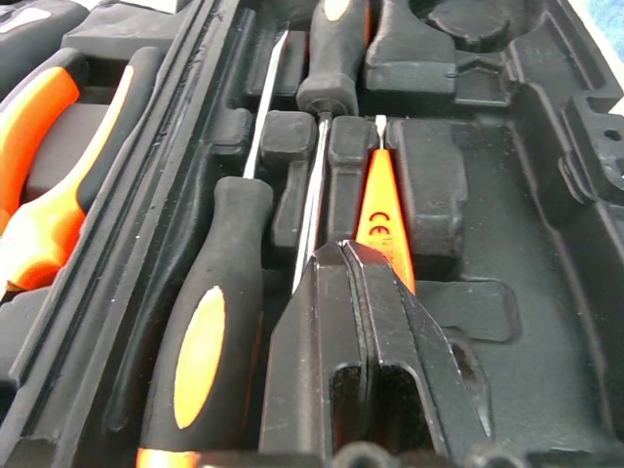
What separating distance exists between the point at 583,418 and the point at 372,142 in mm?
96

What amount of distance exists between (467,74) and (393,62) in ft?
0.107

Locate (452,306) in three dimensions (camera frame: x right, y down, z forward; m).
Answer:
(0.042, 0.021, 0.112)

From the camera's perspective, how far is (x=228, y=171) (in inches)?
5.05

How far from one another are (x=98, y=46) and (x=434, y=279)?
0.162 m

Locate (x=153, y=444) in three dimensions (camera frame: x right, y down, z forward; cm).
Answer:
(-3.3, 4.3, 7.9)

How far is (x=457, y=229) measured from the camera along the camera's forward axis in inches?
4.27

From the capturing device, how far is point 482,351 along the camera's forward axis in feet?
0.347

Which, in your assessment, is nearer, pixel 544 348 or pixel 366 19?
pixel 544 348

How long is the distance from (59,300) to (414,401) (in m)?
0.083

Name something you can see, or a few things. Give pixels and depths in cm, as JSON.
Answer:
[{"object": "thin orange screwdriver", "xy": [377, 210], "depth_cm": 11.2}]

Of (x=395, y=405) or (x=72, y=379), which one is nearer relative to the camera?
(x=395, y=405)

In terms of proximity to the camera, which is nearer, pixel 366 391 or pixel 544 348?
pixel 366 391

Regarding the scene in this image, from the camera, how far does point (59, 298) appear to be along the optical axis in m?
0.091

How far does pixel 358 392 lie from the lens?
5.8 cm

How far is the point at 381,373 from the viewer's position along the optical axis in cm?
5.8

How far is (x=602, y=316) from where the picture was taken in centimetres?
10.3

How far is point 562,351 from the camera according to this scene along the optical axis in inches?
4.11
